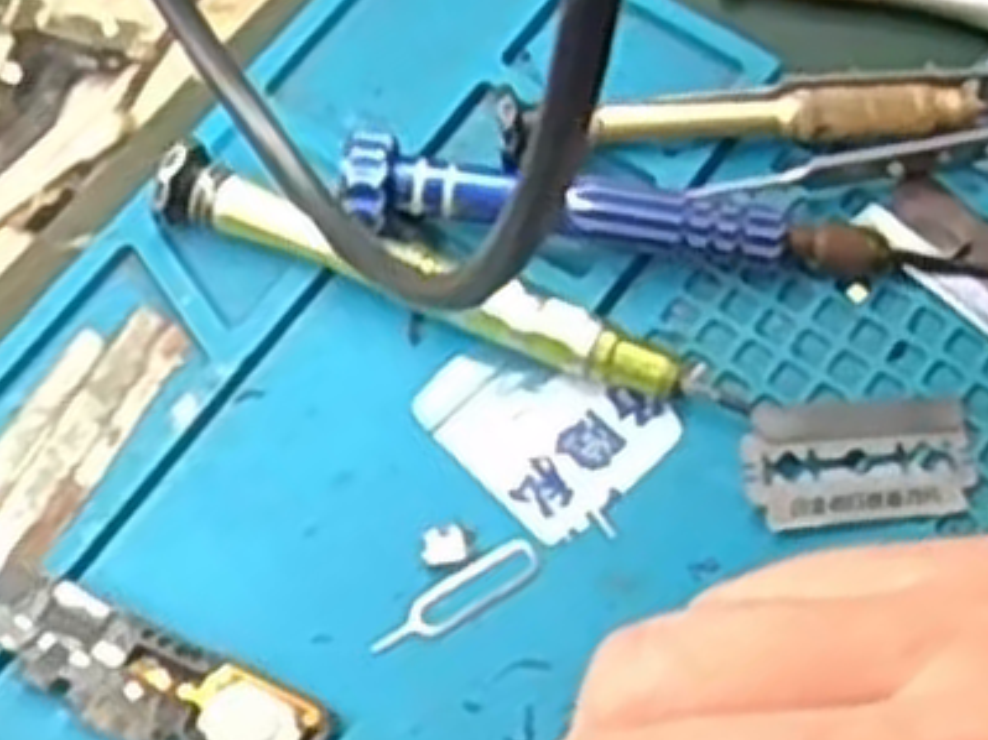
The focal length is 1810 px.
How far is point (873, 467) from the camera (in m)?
0.327
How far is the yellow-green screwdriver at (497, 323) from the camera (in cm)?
34.2
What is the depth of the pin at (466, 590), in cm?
32.0
